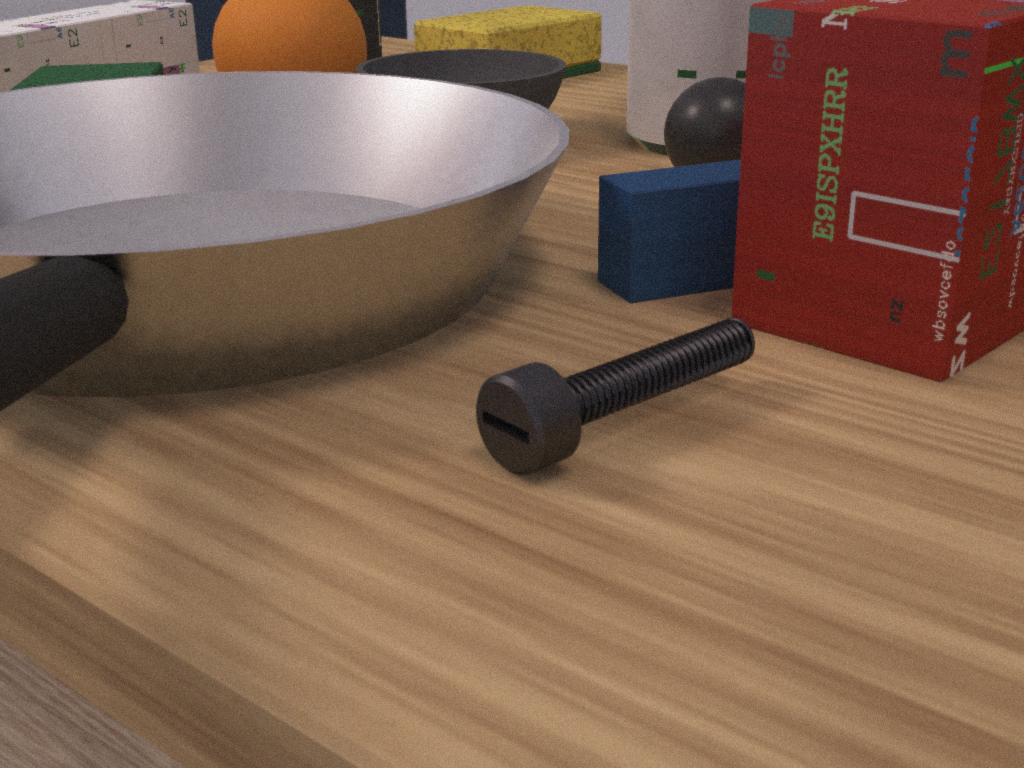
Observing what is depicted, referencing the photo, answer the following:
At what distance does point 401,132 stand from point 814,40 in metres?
0.199

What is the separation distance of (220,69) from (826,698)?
19.09 inches

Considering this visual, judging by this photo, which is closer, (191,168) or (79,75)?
(191,168)

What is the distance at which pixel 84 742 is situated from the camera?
164.3cm

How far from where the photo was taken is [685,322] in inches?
14.20

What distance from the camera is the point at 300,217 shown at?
0.452m

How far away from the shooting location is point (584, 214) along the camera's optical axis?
1.527 ft

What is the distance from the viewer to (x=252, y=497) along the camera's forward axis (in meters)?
0.268

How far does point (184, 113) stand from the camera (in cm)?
49.0

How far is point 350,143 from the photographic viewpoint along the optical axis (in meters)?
0.484

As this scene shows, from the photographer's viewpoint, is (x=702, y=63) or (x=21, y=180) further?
(x=702, y=63)

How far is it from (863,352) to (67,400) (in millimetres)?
206

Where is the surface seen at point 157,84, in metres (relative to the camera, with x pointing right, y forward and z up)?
(-0.138, 0.489, 0.117)

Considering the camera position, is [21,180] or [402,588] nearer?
[402,588]

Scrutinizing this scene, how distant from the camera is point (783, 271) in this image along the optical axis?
34.1 centimetres

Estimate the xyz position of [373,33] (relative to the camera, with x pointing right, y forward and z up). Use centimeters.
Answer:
(-8.0, 72.1, 20.1)

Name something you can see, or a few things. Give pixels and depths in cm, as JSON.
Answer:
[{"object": "block", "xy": [668, 230], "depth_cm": 37.1}]

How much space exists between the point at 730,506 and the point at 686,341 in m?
0.055
